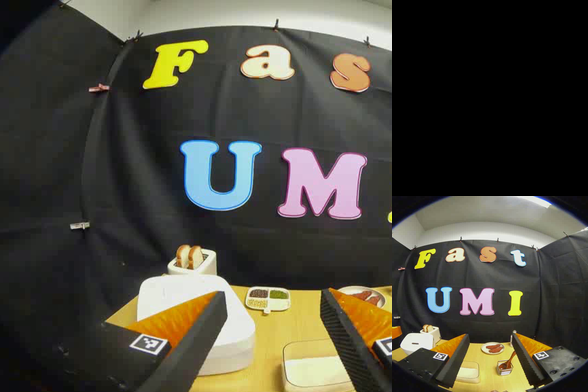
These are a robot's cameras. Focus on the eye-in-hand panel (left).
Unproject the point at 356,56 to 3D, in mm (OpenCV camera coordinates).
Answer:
(688, -805, 624)

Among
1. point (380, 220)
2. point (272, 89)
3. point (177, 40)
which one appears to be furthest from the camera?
point (177, 40)

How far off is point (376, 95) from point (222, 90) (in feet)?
2.292

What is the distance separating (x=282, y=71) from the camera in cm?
74.0

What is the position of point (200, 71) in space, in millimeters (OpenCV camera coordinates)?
(-30, -640, 859)

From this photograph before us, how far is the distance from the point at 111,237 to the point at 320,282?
0.963 meters

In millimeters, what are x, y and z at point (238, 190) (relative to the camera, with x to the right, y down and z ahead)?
(163, -24, 821)

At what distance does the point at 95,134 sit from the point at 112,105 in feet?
0.591

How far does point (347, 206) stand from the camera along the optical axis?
68.1cm

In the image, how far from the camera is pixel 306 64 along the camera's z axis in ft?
2.327

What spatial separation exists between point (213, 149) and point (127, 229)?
56.4 centimetres

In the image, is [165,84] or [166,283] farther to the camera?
[165,84]

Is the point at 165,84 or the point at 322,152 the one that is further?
the point at 165,84

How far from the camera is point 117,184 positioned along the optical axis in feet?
3.213

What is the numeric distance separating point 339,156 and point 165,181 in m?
0.718

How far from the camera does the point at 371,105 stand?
24.55 inches

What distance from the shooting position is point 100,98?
3.101 feet

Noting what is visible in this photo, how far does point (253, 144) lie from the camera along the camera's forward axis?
0.801m

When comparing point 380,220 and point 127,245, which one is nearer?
point 380,220

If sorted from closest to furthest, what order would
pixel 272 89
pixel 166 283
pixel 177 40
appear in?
pixel 166 283 → pixel 272 89 → pixel 177 40

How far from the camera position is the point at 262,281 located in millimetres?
805

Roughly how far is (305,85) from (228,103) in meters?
0.343

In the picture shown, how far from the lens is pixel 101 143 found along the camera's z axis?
3.190ft
